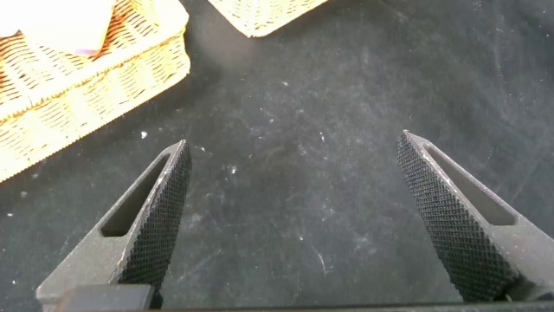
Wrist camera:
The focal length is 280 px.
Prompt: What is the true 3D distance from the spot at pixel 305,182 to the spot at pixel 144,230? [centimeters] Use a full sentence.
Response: Measured in 3D, the distance from the spot at pixel 305,182 to the spot at pixel 144,230 is 20.5 centimeters.

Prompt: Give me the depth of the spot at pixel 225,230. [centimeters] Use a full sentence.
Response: The z-distance from the camera to the spot at pixel 225,230 is 24.2 centimeters.

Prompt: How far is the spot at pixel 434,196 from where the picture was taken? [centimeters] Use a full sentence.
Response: The distance between the lens and the spot at pixel 434,196 is 9.4 centimeters.

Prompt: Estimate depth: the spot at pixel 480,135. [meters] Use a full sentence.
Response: From the lens, the spot at pixel 480,135 is about 0.339 meters away.

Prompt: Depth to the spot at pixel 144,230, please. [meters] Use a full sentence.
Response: The camera sees the spot at pixel 144,230 at a depth of 0.079 meters.

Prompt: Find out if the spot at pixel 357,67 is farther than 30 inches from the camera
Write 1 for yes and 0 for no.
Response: 0

